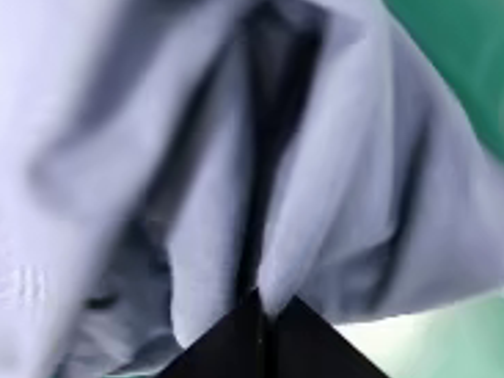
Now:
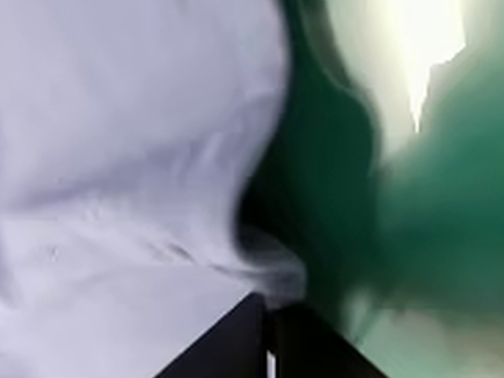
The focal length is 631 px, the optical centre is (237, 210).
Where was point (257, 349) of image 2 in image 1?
on the gripper
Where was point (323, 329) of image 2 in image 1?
on the gripper
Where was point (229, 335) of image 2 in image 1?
on the gripper
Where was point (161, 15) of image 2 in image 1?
out of view
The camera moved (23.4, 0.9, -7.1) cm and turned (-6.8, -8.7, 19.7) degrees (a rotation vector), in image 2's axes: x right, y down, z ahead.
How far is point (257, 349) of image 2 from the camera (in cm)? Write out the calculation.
Match in image 1: it moves with the camera, so can't triangulate
Depth by eye ≈ 13.0 cm
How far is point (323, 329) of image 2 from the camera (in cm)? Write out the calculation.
Match in image 1: it moves with the camera, so can't triangulate
Depth by eye ≈ 13.4 cm
